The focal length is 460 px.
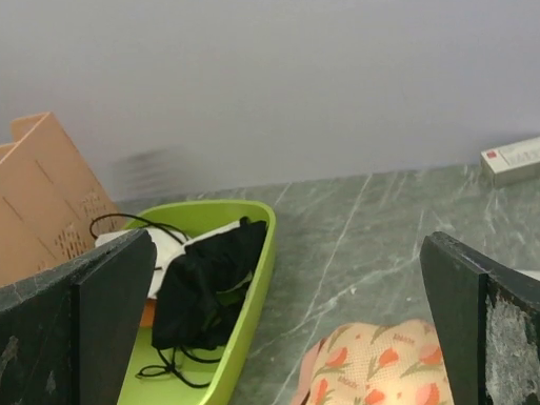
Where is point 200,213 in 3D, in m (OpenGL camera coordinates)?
(-0.113, -0.017, -0.762)

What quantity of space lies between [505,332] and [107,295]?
0.301 feet

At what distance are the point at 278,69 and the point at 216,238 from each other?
0.282m

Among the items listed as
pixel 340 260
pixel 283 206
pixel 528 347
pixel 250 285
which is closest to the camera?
pixel 528 347

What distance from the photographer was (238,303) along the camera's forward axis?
0.596 metres

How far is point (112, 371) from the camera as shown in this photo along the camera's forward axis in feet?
0.402

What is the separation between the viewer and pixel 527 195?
654 mm

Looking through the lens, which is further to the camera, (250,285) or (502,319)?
(250,285)

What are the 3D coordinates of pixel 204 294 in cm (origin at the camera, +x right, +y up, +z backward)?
(-7.9, -11.1, -57.0)

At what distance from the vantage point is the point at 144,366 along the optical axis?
0.635 m

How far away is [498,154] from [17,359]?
73.4cm

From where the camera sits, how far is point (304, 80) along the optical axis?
2.371 feet

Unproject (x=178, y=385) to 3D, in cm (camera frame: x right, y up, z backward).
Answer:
(-11.6, -23.3, -60.0)

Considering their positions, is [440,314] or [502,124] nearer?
[440,314]

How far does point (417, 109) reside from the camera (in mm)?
710

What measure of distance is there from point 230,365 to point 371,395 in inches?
6.25

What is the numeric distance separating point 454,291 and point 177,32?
2.291 ft

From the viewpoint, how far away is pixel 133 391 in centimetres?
61.4

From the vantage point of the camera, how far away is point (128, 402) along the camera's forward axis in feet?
1.987

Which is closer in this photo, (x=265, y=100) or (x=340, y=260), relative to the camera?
(x=340, y=260)

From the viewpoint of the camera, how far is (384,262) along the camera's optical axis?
2.119 feet

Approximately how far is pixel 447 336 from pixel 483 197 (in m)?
0.630

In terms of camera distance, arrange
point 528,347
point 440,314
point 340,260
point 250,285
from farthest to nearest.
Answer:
1. point 340,260
2. point 250,285
3. point 440,314
4. point 528,347
